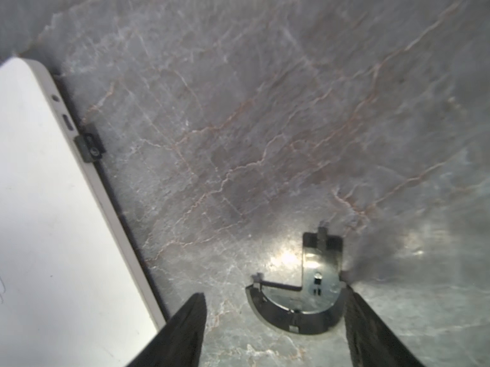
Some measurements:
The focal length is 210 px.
Turning the camera which way, left or right, would fail to move the receiver toward the centre of the frame?
A) right
B) left
A)
If the gripper needs to reach the laptop, does it go left or right from the camera's viewpoint?
A) left
B) right
A)
If you crop this photo a little at a time from the top edge, which of the laptop or the receiver gets cut off first?
A) the receiver
B) the laptop
A)
Would pulling the laptop to the right bring it closer to the centre of the photo?
A) yes
B) no
A)
Viewing the camera frame correctly, on which side of the gripper is the receiver, right or left?
A) left
B) right
A)
